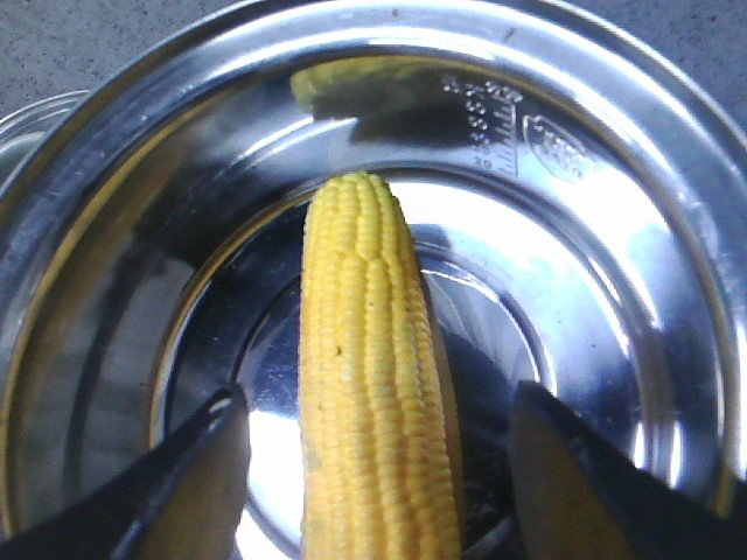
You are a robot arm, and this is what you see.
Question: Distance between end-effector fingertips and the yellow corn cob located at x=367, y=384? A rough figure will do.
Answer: 5 centimeters.

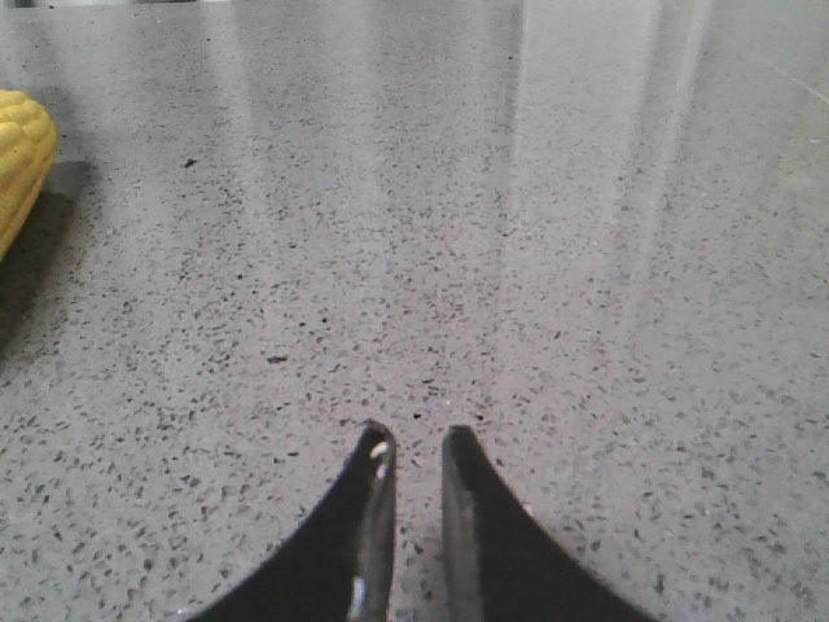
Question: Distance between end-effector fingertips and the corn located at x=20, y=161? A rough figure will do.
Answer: 21 centimeters.

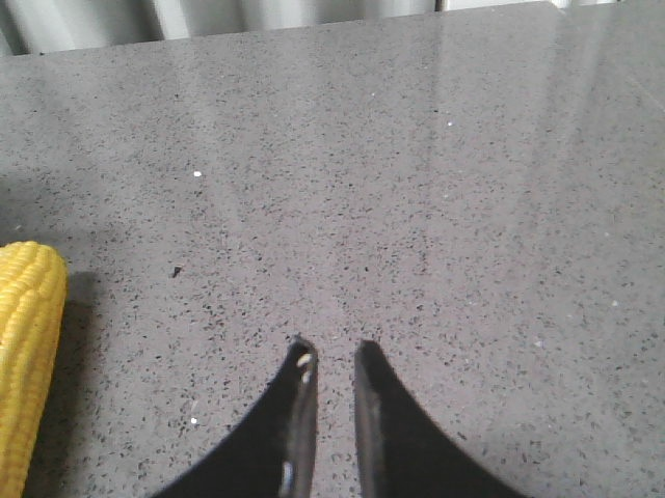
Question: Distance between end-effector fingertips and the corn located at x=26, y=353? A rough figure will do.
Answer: 17 centimeters.

